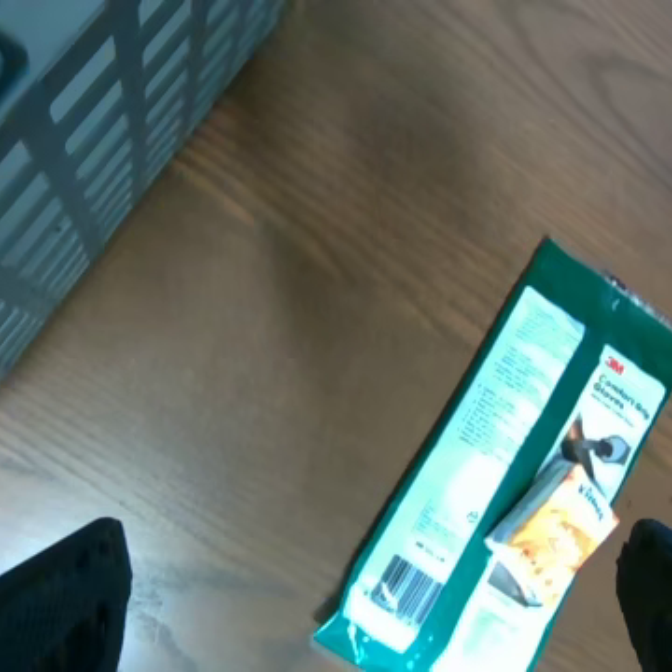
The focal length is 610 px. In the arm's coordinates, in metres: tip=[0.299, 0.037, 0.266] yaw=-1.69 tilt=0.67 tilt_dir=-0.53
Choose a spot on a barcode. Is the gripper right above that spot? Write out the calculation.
Barcode: at (404, 596)
Going straight down, the gripper lands at: (234, 459)
Error right in the picture ≈ 0.100 m
Error up in the picture ≈ -0.081 m
Picture right, in the arm's axes = (cos(yaw), sin(yaw)) = (cos(-1.69), sin(-1.69)) = (-0.119, -0.993)
Picture up, in the arm's axes = (-sin(yaw), cos(yaw)) = (0.993, -0.119)
Move = error right × picture right + error up × picture up = 0.100 × (-0.119, -0.993) + (-0.081) × (0.993, -0.119) = (-0.092, -0.090) m
Goal = tip + move = (0.299, 0.037) + (-0.092, -0.090) = (0.207, -0.053) m
Length of the move = √((-0.092)² + (-0.090)²) = 0.129 m
Lined up (within 0.02 m)? 0.129 ≥ 0.02, so no
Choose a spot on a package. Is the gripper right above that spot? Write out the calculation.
Package: at (557, 400)
Going straight down, the gripper lands at: (234, 459)
Error right in the picture ≈ 0.207 m
Error up in the picture ≈ 0.038 m
Picture right, in the arm's axes = (cos(yaw), sin(yaw)) = (cos(-1.69), sin(-1.69)) = (-0.119, -0.993)
Picture up, in the arm's axes = (-sin(yaw), cos(yaw)) = (0.993, -0.119)
Move = error right × picture right + error up × picture up = 0.207 × (-0.119, -0.993) + 0.038 × (0.993, -0.119) = (0.013, -0.210) m
Goal = tip + move = (0.299, 0.037) + (0.013, -0.210) = (0.312, -0.173) m
Length of the move = √(0.013² + (-0.210)²) = 0.210 m
Lined up (within 0.02 m)? 0.210 ≥ 0.02, so no
